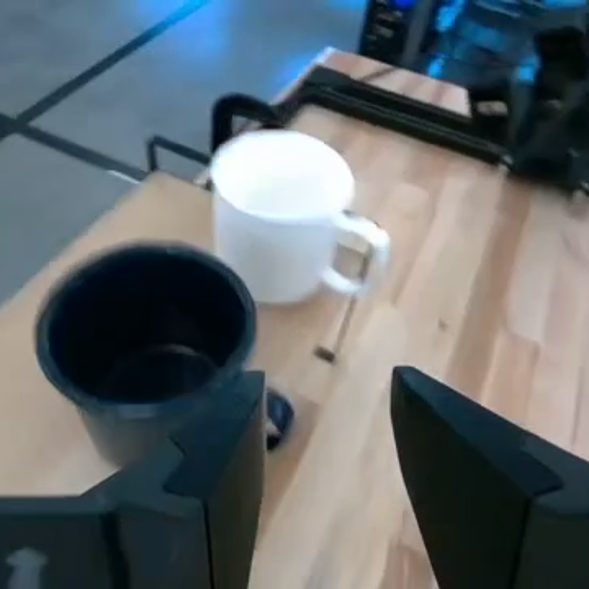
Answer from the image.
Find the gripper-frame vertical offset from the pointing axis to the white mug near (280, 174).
1.5 centimeters up
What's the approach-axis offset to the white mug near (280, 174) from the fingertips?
24.9 centimeters
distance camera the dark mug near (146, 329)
33.0 centimeters
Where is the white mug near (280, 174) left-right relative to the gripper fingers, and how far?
0.9 centimeters to the left
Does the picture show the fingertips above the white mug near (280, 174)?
no
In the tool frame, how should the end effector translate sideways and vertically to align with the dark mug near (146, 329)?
9.2 centimeters to the left, 7.5 centimeters down
